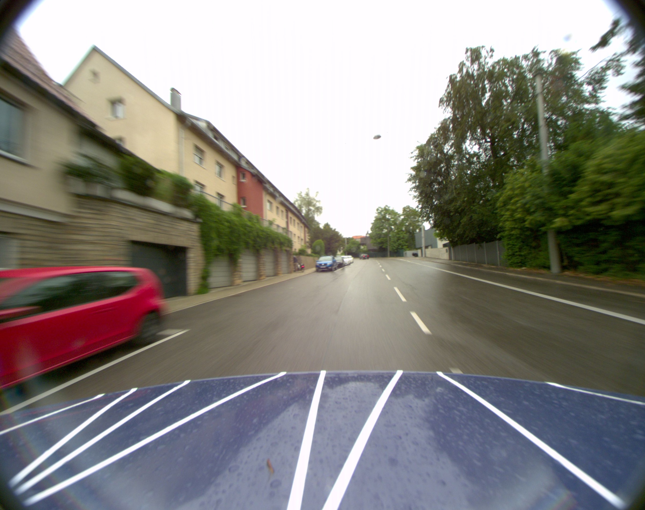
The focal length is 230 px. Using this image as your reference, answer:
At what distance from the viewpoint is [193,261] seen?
9.52 metres

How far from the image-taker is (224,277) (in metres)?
12.0

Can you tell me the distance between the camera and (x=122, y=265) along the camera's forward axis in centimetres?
686

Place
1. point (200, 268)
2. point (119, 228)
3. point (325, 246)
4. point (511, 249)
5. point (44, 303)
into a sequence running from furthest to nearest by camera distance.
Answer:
point (325, 246), point (511, 249), point (200, 268), point (119, 228), point (44, 303)

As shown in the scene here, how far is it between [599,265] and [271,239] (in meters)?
16.6

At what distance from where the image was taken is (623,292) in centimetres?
691

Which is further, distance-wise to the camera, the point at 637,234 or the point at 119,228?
the point at 637,234

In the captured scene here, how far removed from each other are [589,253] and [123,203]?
681 inches

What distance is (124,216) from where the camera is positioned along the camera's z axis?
7.00 metres

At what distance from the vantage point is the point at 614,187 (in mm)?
7557

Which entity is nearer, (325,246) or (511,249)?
(511,249)

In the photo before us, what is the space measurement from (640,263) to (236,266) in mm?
16196

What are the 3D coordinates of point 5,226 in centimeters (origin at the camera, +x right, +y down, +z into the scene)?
(-698, -67, 497)

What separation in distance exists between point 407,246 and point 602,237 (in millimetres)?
52555

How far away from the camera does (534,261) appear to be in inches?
486

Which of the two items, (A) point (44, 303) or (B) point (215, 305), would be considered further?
(B) point (215, 305)

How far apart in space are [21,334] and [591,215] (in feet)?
45.8

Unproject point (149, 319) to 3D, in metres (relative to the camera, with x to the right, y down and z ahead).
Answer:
(-3.40, 1.20, 4.42)

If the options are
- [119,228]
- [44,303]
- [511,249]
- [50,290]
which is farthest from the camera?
[511,249]

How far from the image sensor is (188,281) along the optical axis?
9359 mm

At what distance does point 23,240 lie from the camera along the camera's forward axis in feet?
17.2

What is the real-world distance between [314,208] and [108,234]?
5587 centimetres

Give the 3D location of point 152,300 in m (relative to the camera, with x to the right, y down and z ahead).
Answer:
(-3.28, 0.82, 4.34)
